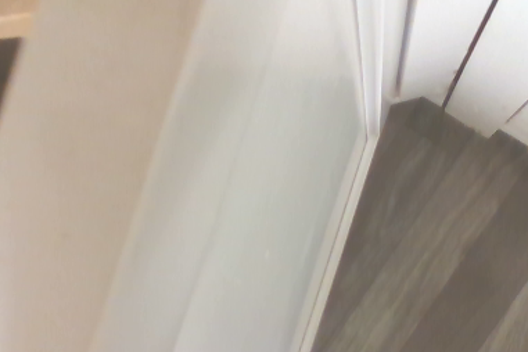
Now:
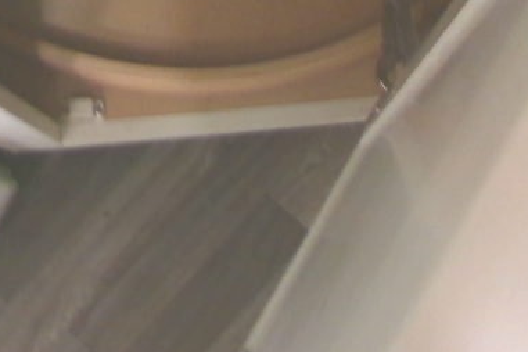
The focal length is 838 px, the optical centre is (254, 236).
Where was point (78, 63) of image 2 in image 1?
hidden
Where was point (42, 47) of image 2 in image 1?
hidden
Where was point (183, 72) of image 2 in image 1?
hidden
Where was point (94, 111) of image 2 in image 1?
hidden
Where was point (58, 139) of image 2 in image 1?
hidden
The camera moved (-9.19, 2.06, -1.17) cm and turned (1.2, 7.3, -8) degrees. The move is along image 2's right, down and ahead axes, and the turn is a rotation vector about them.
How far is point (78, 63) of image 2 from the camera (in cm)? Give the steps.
Match in image 1: hidden, so can't triangulate
Depth by eye ≈ 76.3 cm
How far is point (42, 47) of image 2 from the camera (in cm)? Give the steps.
Match in image 1: hidden, so can't triangulate
Depth by eye ≈ 75.9 cm
